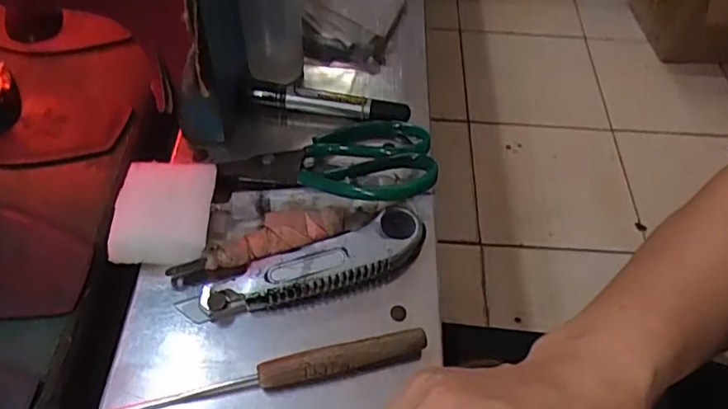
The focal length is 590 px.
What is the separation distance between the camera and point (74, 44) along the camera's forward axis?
53.6 cm

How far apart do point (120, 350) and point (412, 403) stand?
0.716ft

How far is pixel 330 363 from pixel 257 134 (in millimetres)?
233

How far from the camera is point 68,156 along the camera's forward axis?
1.550 feet

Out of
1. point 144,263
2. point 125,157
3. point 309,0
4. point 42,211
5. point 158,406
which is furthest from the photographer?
point 309,0

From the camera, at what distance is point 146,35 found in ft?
1.256

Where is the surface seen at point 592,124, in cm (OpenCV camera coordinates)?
(63.1, -22.0, 162.5)

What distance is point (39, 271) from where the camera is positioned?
0.397 metres

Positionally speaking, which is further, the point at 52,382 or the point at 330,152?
the point at 330,152

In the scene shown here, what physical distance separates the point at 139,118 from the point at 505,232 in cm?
107.3

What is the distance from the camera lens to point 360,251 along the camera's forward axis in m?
0.385

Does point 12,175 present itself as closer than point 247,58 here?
Yes

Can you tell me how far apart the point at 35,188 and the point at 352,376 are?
0.926 feet

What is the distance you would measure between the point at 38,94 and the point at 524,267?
1.107 meters

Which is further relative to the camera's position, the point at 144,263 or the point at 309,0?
the point at 309,0

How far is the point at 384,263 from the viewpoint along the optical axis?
1.273 feet

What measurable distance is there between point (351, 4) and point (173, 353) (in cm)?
36.7

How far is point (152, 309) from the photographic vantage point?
37.4cm

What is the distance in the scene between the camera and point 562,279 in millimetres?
1352

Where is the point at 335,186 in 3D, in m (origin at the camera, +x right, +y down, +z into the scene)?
(-0.020, -0.012, 0.407)

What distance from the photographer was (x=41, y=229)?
416mm

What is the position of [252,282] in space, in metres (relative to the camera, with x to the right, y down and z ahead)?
(-0.070, 0.049, 0.369)

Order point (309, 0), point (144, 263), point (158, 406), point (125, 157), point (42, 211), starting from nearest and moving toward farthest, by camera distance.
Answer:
point (158, 406) < point (144, 263) < point (42, 211) < point (125, 157) < point (309, 0)
